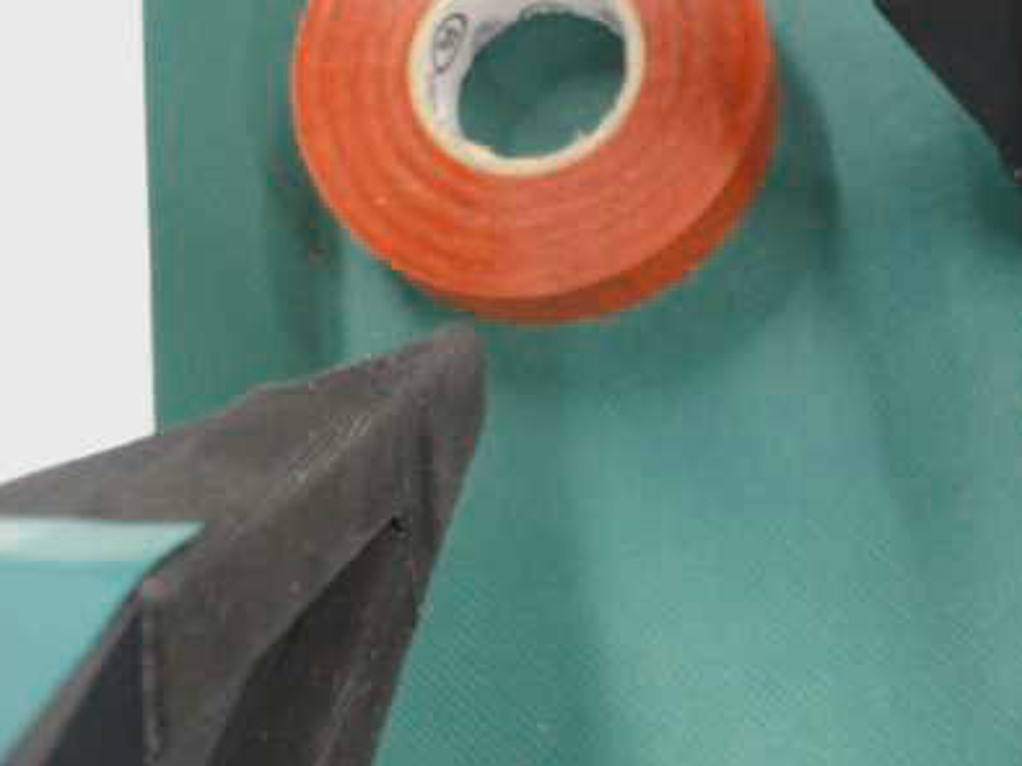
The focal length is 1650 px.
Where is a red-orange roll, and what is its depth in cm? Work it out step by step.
Location: (582, 232)
Edge pixels: (310, 8), (760, 182)
Apparent size = sqrt((760 - 310)**2 + (182 - 8)**2) = 482 px
Real size ~ 7.5 cm
Depth = focal length * real size / apparent size = 1650 * 7.5 / 482 = 25.7 cm
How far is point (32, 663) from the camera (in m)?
0.082
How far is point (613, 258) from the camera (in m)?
0.241
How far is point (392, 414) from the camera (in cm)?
14.3
